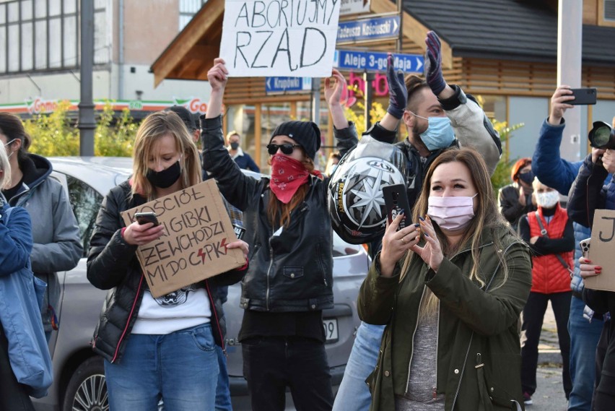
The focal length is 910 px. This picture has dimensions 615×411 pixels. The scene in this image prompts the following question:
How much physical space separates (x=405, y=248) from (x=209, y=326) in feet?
4.29

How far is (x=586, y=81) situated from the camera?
781 inches

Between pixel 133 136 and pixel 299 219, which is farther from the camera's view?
pixel 133 136

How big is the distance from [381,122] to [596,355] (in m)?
1.68

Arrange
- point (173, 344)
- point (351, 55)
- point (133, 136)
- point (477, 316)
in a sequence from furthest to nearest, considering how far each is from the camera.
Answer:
point (133, 136) > point (351, 55) > point (173, 344) > point (477, 316)

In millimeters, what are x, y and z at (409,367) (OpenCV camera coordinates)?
(376, 595, 3348)

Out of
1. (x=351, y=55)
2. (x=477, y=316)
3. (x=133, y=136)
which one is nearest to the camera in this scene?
(x=477, y=316)

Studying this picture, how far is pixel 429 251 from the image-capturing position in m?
3.23

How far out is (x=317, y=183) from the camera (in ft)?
16.5

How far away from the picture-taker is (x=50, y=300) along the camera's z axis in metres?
5.06

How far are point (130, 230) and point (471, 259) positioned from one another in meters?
1.48

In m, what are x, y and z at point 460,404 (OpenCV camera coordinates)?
(0.54, 0.70, 3.20)

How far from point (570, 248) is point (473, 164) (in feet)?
14.9

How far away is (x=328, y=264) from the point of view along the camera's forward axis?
489cm

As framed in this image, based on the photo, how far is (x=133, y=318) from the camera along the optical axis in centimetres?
404

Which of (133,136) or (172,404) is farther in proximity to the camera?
(133,136)

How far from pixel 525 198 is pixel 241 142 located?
49.2 ft

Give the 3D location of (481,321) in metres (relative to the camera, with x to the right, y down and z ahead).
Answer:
(0.61, 0.41, 3.18)

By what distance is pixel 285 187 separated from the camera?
16.2ft

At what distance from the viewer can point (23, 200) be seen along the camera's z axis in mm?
4992

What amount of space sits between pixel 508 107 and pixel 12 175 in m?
14.8

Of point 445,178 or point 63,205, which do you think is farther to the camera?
point 63,205

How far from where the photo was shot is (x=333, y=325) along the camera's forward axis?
19.2ft
